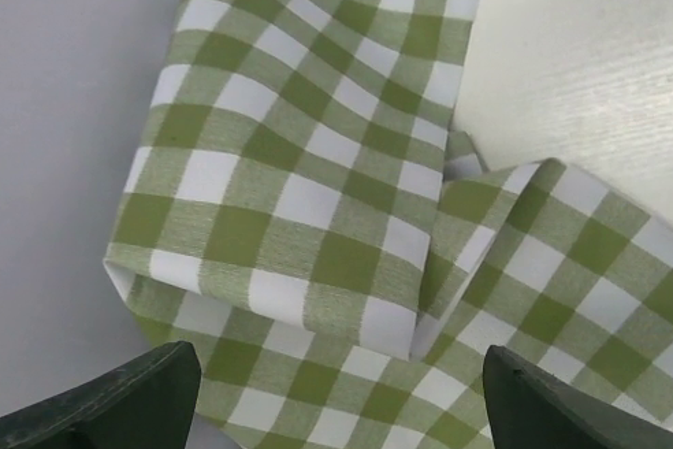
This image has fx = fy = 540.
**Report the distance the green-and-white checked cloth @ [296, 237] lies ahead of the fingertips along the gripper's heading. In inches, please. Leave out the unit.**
3.0

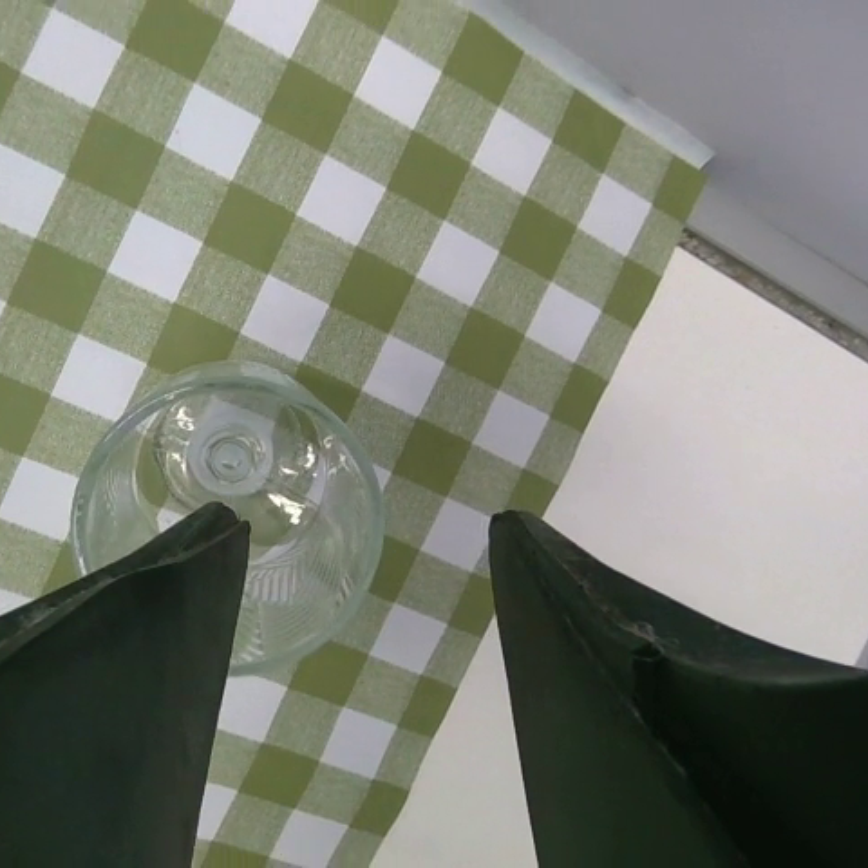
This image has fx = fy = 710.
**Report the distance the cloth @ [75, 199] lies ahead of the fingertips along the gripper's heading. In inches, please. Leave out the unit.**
5.2

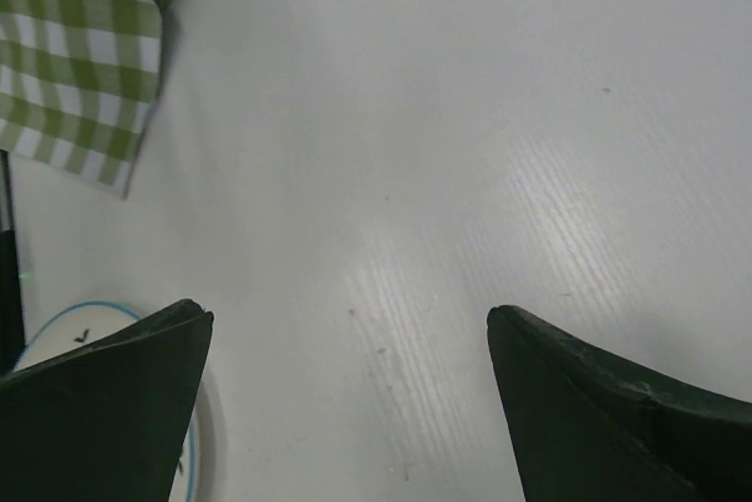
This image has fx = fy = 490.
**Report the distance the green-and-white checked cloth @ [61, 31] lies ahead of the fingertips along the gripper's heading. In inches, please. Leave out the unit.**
11.5

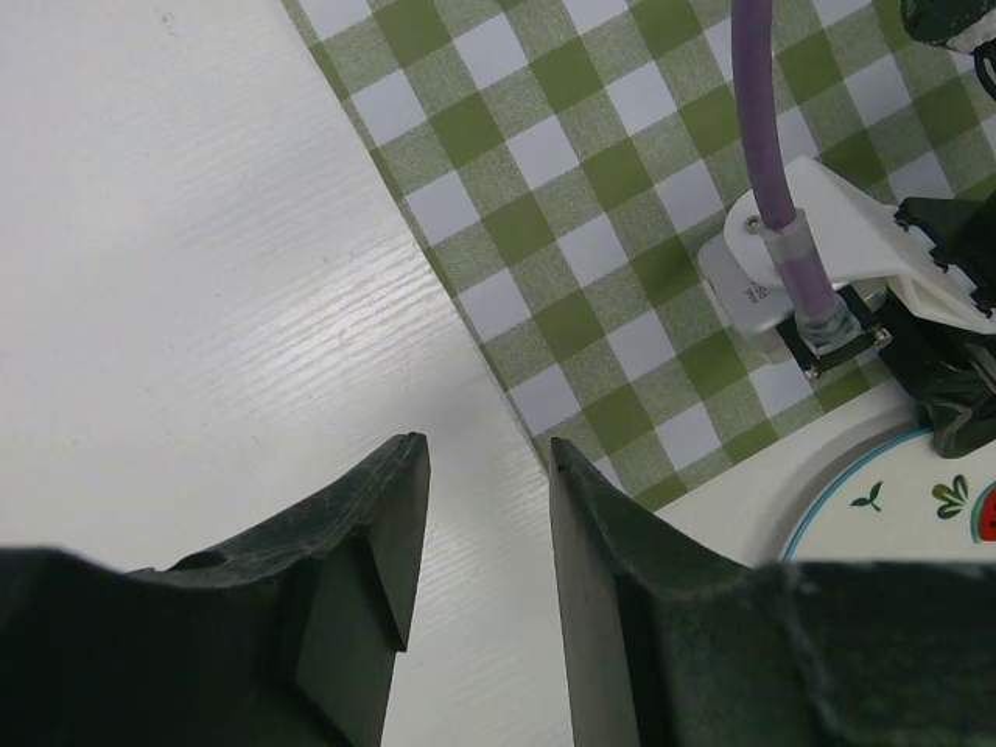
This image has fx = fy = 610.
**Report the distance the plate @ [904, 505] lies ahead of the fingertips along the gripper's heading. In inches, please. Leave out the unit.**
2.2

